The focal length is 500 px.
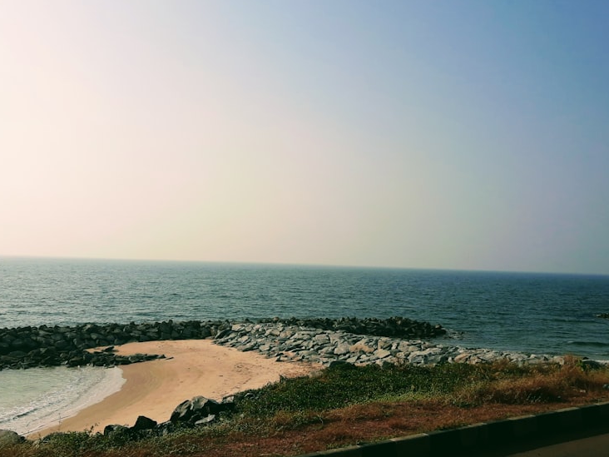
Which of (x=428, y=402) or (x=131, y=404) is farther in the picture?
(x=131, y=404)

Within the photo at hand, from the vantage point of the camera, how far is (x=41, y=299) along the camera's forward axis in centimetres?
6830

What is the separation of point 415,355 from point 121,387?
13.4m

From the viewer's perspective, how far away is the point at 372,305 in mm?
72213

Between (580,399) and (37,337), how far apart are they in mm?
32424

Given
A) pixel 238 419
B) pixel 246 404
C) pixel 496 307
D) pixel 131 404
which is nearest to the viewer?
pixel 238 419

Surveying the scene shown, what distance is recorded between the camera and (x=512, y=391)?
10660mm

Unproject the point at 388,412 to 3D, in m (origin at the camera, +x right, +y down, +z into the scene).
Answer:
(1.56, 3.40, 9.55)

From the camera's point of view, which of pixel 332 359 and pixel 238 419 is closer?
pixel 238 419

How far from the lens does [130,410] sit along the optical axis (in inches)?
667

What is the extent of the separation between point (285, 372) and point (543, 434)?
1464 cm

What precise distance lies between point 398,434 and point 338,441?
3.28ft

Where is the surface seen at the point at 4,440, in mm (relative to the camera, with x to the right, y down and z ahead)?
(-5691, 4024, 9762)

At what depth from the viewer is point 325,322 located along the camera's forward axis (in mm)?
45400

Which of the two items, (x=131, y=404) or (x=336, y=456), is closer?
(x=336, y=456)

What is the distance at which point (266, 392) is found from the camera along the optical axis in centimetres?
1385

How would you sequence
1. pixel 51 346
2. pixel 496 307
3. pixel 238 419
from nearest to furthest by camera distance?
1. pixel 238 419
2. pixel 51 346
3. pixel 496 307

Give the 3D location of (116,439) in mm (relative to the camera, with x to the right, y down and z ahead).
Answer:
(-3191, 3575, 8727)

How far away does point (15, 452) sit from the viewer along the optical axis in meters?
6.82

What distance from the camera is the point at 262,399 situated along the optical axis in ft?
40.8

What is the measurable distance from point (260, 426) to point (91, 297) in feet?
233

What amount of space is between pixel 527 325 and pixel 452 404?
4366 cm

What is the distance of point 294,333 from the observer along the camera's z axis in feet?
112
